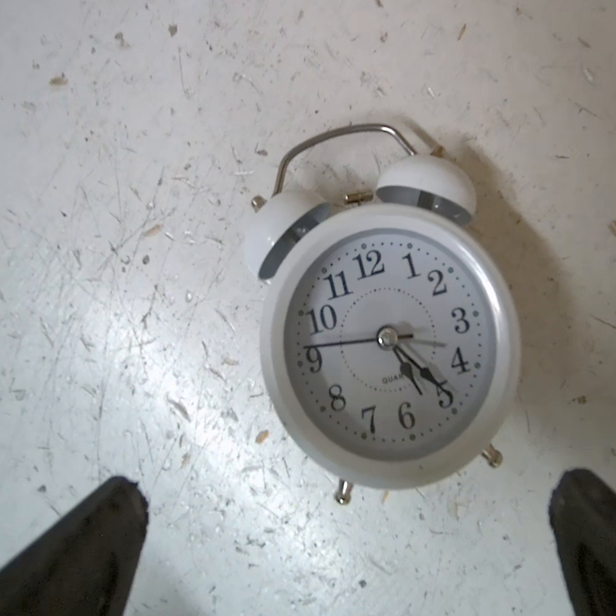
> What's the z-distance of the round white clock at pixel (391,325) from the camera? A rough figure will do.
Approx. 5 in
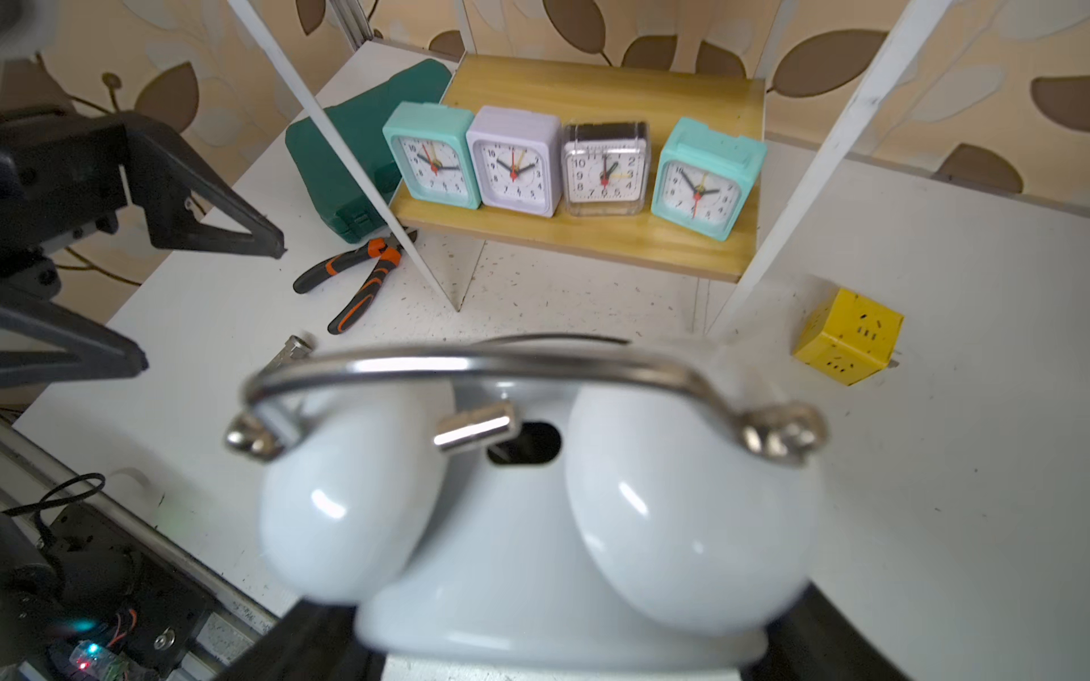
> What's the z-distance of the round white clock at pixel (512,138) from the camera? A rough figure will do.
Approx. 10 in
